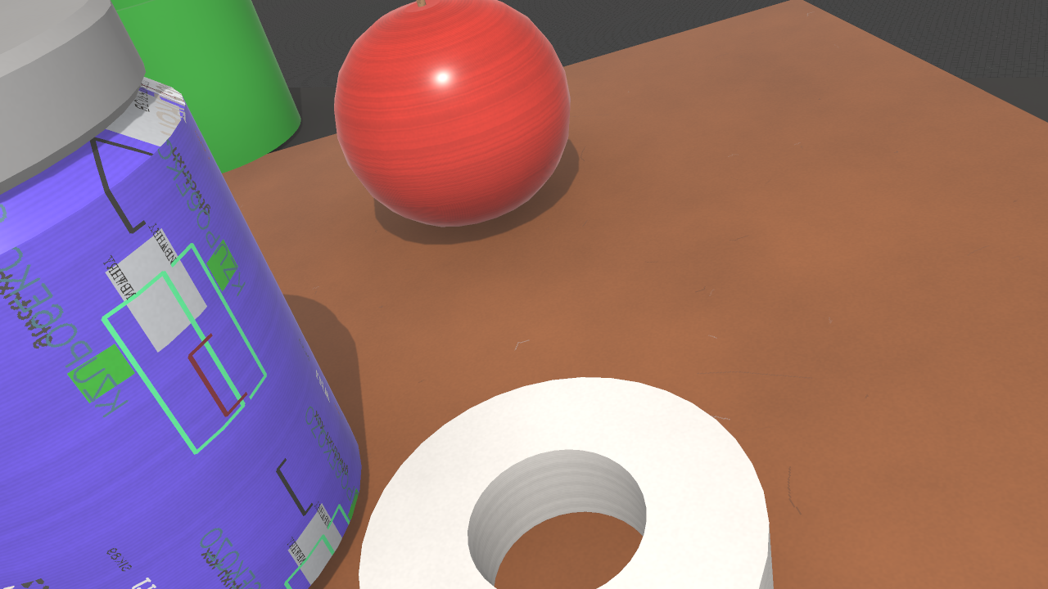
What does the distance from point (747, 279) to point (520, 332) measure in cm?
6.3

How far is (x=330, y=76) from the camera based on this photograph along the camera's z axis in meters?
3.182

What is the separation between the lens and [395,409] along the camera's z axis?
0.200 metres

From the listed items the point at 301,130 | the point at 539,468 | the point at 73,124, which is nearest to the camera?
the point at 73,124

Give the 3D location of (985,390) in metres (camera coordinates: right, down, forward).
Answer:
(0.096, 0.020, 0.163)

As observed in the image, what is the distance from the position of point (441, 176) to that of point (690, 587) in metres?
0.142

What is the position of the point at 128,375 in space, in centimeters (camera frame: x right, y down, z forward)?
(-5.9, 1.2, 11.6)

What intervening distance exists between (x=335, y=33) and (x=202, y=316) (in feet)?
12.689

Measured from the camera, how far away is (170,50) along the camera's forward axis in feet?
1.060

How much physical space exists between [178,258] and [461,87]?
0.116 meters

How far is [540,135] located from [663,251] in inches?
1.97

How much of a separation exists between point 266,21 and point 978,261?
450.5cm

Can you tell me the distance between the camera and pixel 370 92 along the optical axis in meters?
0.225

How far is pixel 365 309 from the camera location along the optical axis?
24.0 centimetres

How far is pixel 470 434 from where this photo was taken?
0.524ft

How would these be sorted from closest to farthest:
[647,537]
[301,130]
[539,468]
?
[647,537], [539,468], [301,130]

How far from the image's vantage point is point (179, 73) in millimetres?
329

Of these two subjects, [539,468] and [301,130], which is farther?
[301,130]

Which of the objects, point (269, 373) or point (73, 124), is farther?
point (269, 373)

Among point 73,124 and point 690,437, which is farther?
point 690,437

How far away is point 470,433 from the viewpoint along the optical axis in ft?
0.525

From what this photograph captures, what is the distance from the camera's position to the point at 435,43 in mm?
222

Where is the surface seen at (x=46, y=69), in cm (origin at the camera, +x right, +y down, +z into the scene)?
(-6.3, -3.0, 10.5)
